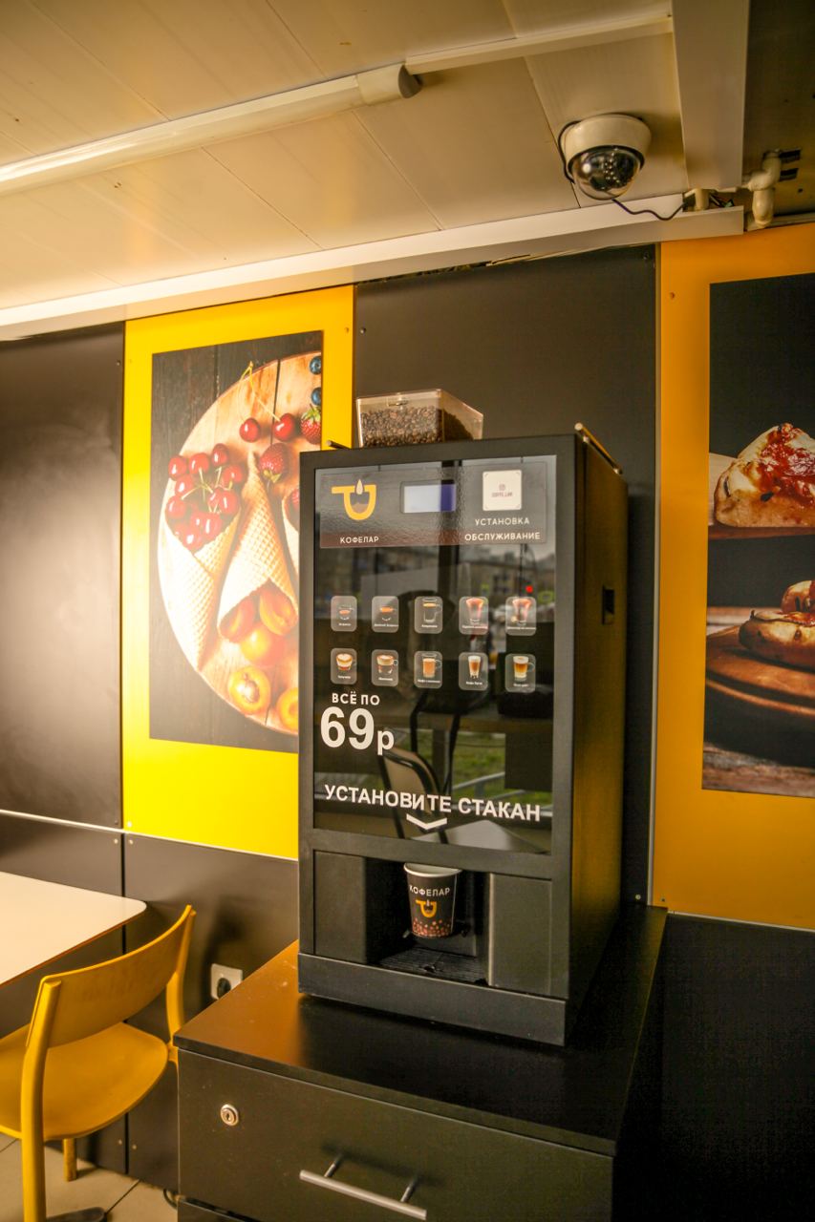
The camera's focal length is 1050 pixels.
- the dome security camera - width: 0.4ft
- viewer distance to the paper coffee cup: 4.5ft
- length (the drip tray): 0.4ft
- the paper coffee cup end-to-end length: 0.3ft
